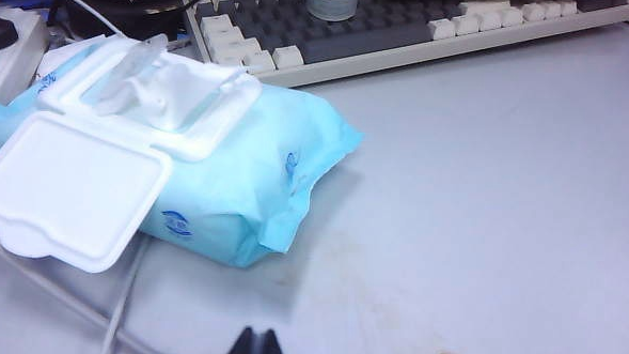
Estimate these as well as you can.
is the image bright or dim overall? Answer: bright, a bit washed out
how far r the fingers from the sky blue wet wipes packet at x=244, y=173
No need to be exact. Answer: Approximately 16 cm
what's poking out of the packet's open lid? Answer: a white wipe
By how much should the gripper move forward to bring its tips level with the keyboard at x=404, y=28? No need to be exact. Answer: Approximately 36 cm
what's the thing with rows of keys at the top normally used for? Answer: typing on a computer
